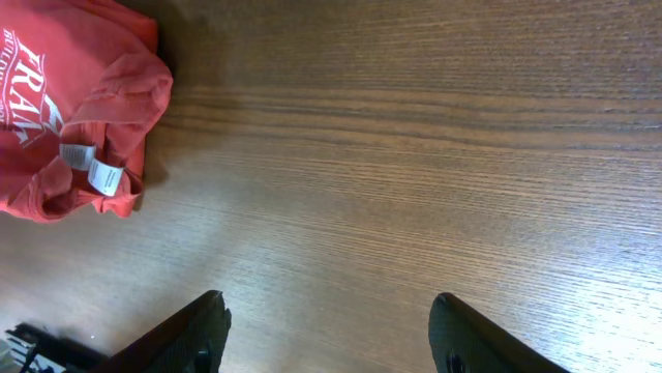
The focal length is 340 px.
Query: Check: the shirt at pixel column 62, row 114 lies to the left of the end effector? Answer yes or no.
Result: yes
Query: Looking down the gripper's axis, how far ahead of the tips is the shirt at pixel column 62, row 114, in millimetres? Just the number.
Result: 210
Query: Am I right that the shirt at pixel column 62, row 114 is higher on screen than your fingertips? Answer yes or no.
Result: yes
